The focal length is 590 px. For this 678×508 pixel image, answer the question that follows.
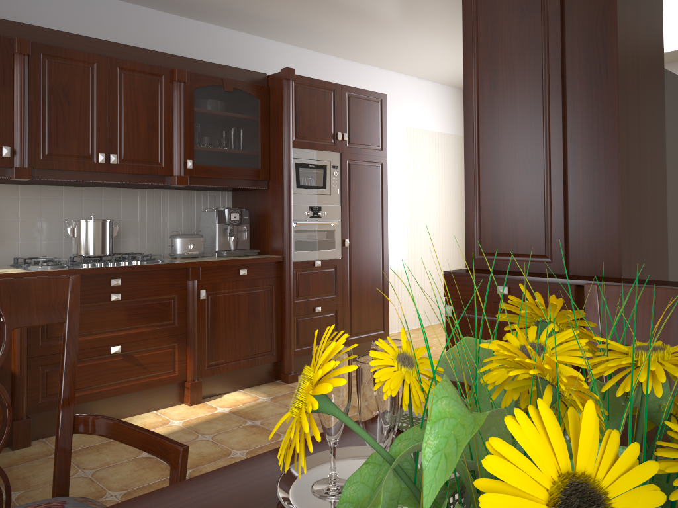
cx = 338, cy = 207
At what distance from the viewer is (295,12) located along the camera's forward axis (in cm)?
395

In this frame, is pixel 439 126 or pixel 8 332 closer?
pixel 8 332

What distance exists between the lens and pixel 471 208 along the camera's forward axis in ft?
9.33

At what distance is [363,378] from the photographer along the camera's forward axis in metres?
0.56

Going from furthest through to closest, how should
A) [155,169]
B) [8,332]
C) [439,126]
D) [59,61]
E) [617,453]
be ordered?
[439,126], [155,169], [59,61], [8,332], [617,453]

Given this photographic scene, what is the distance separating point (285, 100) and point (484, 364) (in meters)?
3.48

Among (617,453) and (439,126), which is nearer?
(617,453)

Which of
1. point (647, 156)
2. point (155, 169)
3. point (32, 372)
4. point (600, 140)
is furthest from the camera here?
point (155, 169)

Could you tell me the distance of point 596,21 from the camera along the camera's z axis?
244 cm

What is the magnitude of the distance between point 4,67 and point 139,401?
6.00 feet

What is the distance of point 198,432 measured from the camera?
9.43ft

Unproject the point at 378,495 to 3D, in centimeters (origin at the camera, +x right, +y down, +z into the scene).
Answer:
(2, 15, 30)

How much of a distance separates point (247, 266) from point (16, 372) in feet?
4.50

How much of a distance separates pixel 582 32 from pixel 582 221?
0.80 metres

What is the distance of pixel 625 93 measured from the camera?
2.42m

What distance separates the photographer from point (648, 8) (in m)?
2.64

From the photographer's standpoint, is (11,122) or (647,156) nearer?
(647,156)

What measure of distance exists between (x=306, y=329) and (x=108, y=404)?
135cm

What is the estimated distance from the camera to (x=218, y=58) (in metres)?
4.19

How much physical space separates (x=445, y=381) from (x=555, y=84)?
97.6 inches

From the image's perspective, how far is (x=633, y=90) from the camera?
2490mm

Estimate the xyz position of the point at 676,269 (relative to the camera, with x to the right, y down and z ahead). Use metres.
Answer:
(1.63, 0.30, 2.83)

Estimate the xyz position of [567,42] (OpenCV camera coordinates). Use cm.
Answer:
(99, -71, 253)
